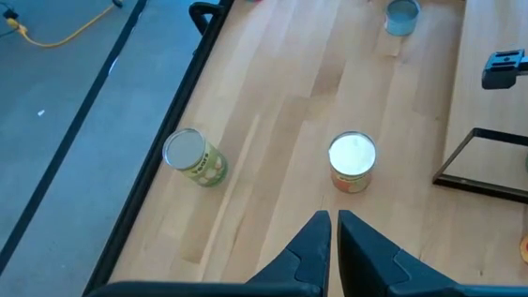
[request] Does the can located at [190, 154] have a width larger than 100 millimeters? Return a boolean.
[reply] false
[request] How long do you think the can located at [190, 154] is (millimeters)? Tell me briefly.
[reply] The object referred to as the can located at [190, 154] is roughly 112 millimeters long.
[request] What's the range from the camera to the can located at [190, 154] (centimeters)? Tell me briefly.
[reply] From where the picture was taken, the can located at [190, 154] is about 45.9 centimeters away.
